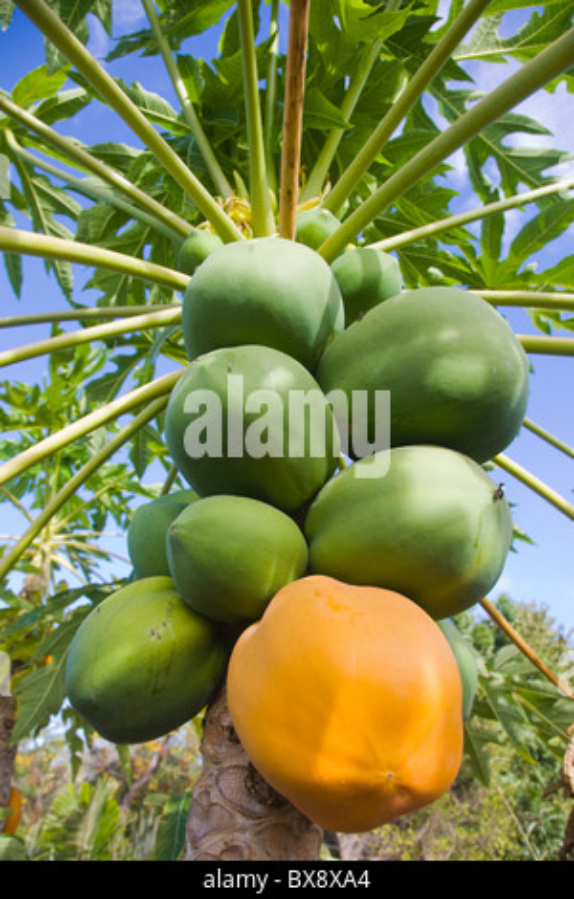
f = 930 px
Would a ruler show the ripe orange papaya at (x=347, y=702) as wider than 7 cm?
yes
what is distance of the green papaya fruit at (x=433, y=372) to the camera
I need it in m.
0.70 m
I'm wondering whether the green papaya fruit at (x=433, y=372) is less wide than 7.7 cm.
no
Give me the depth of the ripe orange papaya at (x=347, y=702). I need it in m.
0.57 m
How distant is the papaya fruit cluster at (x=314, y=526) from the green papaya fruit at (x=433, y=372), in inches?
6 in
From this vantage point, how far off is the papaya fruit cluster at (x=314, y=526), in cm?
70 cm
